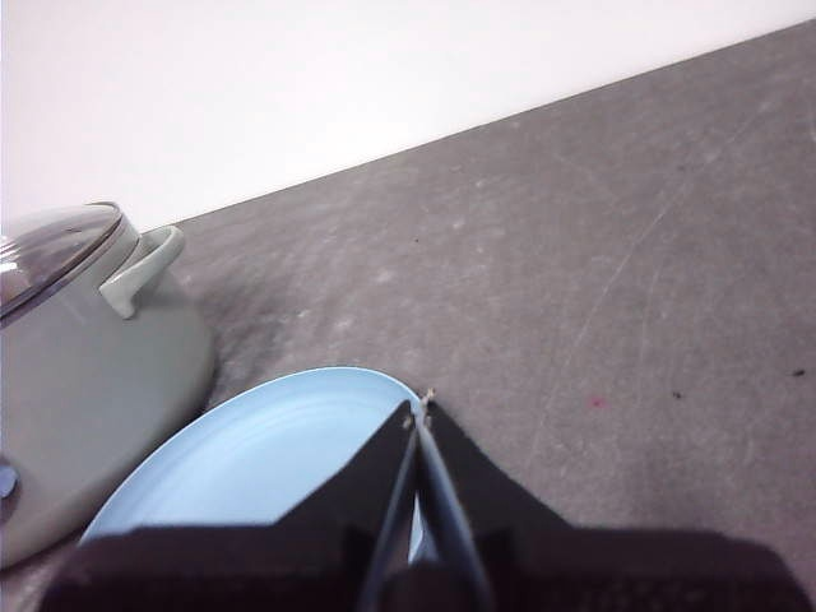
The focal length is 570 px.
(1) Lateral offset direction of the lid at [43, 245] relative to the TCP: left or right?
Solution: Left
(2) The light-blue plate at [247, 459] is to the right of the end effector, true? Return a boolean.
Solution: False
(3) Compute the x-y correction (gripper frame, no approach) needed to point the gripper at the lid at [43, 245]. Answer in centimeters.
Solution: Left by 28.1cm and down by 4.4cm
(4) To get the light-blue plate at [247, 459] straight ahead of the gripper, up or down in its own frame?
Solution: Down
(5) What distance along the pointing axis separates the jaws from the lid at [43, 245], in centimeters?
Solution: 30.6cm
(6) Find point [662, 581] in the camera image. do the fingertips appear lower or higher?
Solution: Higher
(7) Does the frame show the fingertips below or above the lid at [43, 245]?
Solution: Below
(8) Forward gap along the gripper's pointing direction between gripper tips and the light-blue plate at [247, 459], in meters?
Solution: 0.173m
